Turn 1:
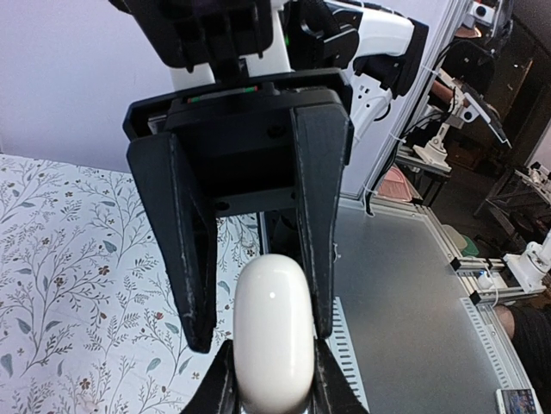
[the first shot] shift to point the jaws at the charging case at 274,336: right 0.0 inches, then up 1.0 inches
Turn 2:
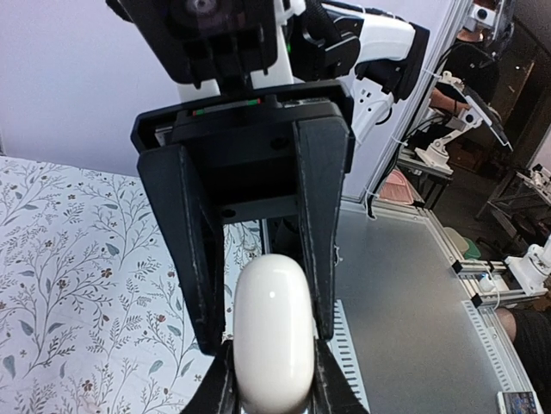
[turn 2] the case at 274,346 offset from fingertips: right 0.0 inches, then up 1.0 inches, then back 0.6 inches
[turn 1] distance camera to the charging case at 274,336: 2.8 inches
